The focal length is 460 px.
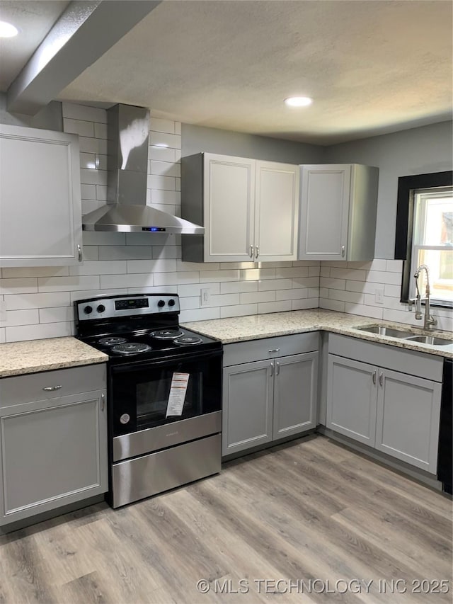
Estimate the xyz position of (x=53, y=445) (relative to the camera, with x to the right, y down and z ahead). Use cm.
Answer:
(-91, 76, 243)

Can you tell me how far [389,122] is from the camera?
3244 mm

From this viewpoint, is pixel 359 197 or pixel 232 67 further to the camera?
pixel 359 197

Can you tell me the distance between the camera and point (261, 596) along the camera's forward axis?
6.56 feet

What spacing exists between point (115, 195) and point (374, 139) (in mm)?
2136

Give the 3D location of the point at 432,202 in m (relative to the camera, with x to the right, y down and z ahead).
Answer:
(1.52, -0.73, 3.40)

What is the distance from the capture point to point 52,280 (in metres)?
2.88

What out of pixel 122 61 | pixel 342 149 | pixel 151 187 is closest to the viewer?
pixel 122 61

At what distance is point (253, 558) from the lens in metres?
2.23

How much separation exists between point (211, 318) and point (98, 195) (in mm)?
1255

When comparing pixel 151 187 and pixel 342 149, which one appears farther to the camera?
pixel 342 149

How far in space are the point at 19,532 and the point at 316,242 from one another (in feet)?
9.10

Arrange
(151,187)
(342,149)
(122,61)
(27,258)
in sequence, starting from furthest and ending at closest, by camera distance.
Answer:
(342,149) → (151,187) → (27,258) → (122,61)

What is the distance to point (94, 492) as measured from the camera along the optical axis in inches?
102

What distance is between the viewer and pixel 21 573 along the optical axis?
2102 mm

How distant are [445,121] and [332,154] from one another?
1080 millimetres

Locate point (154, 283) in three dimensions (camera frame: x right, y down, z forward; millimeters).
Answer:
(-514, -132, 3293)

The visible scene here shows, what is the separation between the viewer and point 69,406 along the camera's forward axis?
96.0 inches

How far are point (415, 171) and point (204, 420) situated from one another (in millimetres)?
2359

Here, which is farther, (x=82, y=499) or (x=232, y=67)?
(x=82, y=499)

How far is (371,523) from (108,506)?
148 centimetres

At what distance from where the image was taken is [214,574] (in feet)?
6.95

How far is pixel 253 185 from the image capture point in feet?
11.0
